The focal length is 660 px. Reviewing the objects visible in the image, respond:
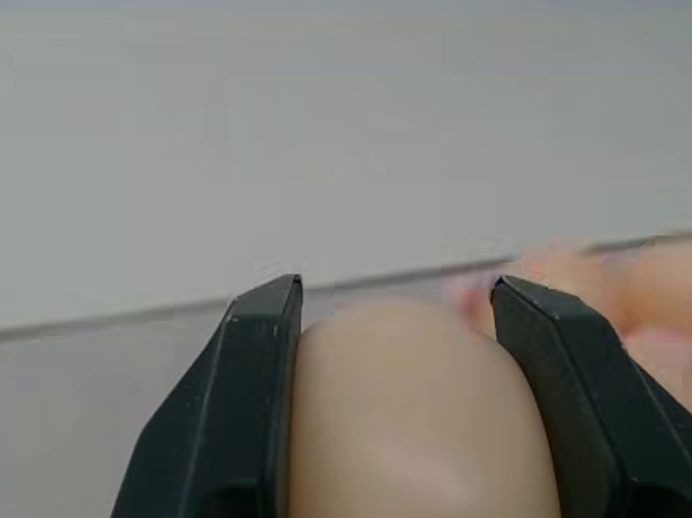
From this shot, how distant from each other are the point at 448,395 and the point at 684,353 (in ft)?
0.371

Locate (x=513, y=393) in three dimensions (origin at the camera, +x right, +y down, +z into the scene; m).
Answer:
(0.020, 0.016, 0.077)

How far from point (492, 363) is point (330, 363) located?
0.020 meters

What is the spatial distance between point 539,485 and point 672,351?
0.109 meters

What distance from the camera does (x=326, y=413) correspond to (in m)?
0.074

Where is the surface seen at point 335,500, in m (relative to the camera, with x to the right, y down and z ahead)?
(-0.001, 0.025, 0.068)

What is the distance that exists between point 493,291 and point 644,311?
103 mm

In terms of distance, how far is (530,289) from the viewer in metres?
0.091

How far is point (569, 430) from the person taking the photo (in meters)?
0.069

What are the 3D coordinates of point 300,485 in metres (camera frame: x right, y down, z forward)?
(-0.005, 0.024, 0.070)

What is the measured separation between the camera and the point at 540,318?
80mm

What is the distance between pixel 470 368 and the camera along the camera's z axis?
3.08 inches

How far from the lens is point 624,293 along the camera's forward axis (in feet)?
0.608

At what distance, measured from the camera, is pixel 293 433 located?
0.243ft

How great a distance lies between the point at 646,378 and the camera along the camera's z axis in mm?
75

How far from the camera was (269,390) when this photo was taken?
0.219ft
